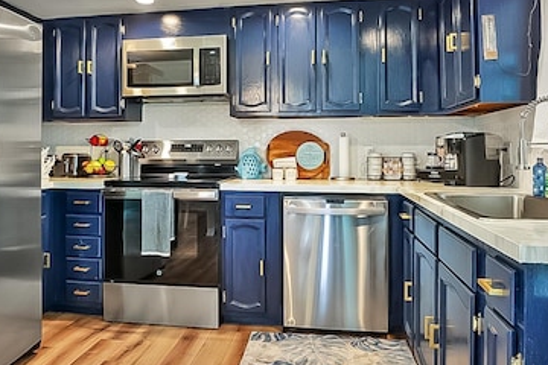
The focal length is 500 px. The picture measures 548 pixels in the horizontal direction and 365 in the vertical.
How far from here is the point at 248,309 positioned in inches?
127

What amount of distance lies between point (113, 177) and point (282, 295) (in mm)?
1551

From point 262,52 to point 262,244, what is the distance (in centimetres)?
135

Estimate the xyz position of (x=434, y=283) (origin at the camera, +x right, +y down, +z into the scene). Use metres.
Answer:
(0.66, 0.41, 2.14)

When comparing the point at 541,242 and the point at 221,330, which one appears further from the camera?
the point at 221,330

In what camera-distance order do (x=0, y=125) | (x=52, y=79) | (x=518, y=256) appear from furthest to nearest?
(x=52, y=79) > (x=0, y=125) > (x=518, y=256)

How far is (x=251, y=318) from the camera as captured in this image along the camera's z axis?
3252mm

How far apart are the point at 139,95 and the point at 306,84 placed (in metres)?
1.21

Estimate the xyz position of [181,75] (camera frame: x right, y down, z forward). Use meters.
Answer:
(-0.67, -0.78, 3.50)

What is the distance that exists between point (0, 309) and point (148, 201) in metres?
1.08

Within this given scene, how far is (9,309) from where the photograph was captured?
7.95 ft

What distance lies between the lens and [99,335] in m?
3.08

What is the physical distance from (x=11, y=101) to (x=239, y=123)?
1.78m

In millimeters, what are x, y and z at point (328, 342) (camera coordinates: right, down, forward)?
(310, 932, 3013)

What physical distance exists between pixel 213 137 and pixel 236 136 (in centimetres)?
18

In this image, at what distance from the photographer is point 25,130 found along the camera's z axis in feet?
8.06

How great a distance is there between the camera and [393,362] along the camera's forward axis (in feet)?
9.00

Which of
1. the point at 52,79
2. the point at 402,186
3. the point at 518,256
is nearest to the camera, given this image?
the point at 518,256

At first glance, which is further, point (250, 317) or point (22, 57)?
point (250, 317)

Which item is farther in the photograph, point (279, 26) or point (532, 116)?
point (279, 26)

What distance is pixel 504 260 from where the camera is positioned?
1.33 m

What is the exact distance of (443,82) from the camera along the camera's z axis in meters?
3.25

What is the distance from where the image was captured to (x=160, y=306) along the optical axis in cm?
325
